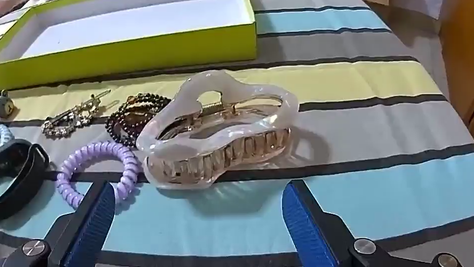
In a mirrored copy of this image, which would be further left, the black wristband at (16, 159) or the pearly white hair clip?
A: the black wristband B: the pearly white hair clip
B

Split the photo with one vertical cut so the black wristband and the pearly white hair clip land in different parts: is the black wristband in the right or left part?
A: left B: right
A

